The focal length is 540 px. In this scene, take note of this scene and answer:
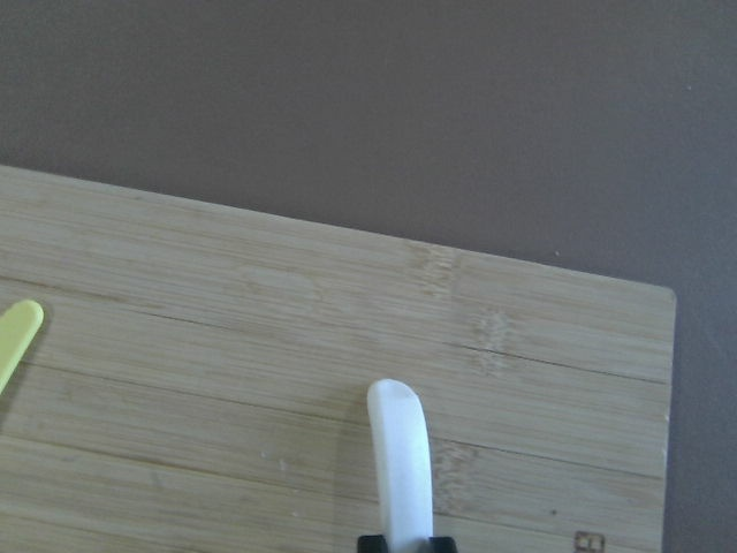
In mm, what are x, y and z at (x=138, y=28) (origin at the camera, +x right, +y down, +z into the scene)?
(-91, -100, 212)

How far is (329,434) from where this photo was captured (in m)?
0.170

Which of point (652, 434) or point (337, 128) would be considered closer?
point (652, 434)

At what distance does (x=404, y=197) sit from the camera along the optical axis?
0.668 ft

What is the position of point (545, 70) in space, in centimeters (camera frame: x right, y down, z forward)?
(7.2, -8.5, 21.9)

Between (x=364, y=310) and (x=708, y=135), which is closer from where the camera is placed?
(x=364, y=310)

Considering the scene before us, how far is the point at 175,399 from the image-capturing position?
0.170 m

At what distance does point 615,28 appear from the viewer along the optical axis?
0.225 m

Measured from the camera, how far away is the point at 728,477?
189 mm

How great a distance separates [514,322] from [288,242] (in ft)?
0.267

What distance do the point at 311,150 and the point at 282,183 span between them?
0.017 m

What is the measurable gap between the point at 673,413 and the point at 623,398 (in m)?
0.030

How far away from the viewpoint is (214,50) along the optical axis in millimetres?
212

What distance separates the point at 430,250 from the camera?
18.6 centimetres

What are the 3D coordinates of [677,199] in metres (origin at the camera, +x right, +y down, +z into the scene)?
(0.121, -0.031, 0.210)

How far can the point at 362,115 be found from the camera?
0.210 meters

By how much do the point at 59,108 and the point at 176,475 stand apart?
5.65 inches

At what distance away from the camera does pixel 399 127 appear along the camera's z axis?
0.688 feet

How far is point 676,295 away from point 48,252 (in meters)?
0.224

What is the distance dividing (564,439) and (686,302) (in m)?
0.076

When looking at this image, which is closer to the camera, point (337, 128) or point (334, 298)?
point (334, 298)
